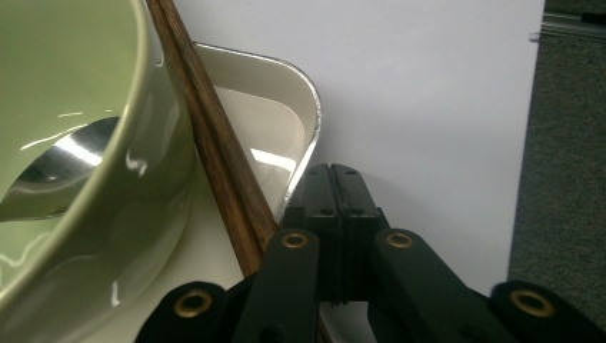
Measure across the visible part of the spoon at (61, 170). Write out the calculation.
True size: about 4.5 cm
Endpoints: (19, 219), (109, 118)
Size in pixels = sqrt((109 - 19)^2 + (219 - 118)^2) = 135 px
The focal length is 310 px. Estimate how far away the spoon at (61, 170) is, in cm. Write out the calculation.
Distance = focal length * true size / size in pixels = 310 * 4.5 / 135 = 10.3 cm
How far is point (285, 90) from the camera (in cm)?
12.8
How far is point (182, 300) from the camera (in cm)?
5.6
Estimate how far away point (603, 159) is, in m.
0.748
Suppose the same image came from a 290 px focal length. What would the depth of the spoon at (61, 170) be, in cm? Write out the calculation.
Distance = focal length * true size / size in pixels = 290 * 4.5 / 135 = 9.7 cm
